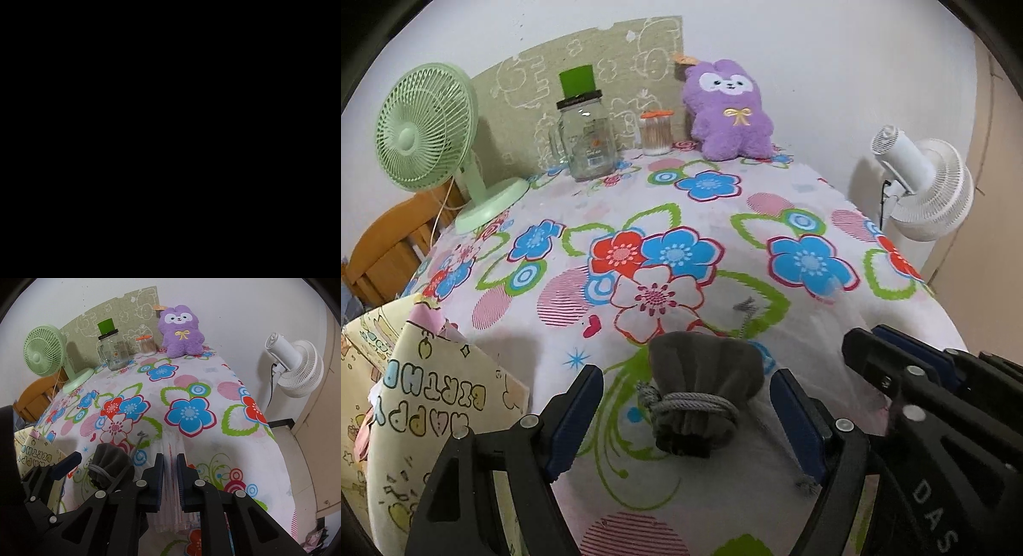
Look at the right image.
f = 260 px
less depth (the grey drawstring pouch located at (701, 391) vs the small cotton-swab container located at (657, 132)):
grey drawstring pouch
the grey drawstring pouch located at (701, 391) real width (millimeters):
48
